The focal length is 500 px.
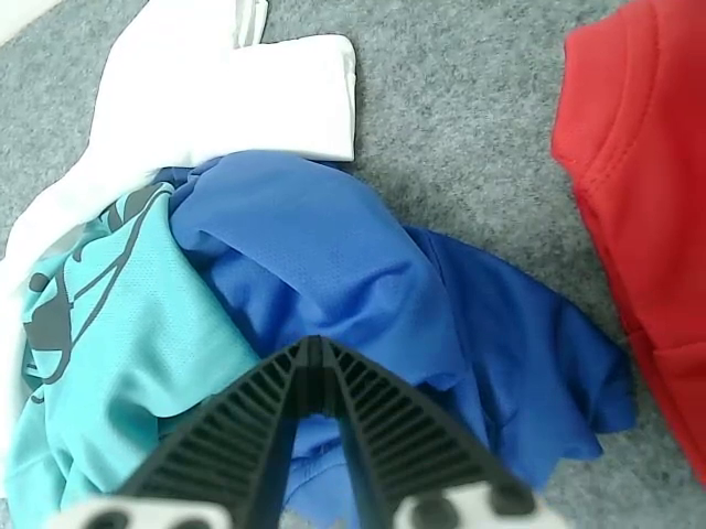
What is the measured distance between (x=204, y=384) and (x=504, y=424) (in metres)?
0.110

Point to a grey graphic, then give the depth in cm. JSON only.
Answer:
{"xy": [50, 314], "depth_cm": 22.5}

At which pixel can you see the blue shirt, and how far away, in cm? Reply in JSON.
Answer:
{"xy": [332, 266], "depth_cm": 16.5}

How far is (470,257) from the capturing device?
0.641ft

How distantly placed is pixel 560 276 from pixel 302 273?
0.098 m

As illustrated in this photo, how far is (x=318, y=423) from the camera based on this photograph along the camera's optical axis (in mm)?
195

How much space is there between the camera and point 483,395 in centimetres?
17.0

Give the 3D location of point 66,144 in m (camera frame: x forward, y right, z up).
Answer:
(0.356, -0.202, 0.086)

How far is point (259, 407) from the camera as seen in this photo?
0.331ft

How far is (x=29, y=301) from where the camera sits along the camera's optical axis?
22.9 centimetres

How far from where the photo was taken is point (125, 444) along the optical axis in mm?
200

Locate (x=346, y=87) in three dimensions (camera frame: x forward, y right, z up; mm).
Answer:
(238, -2, 85)

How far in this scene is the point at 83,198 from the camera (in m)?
0.250

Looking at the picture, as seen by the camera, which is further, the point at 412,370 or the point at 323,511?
the point at 323,511

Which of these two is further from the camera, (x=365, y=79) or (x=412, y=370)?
(x=365, y=79)

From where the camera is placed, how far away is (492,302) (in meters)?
0.183

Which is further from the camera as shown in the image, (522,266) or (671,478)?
(522,266)

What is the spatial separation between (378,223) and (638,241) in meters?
0.082

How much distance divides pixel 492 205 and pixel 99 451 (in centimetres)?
19.2
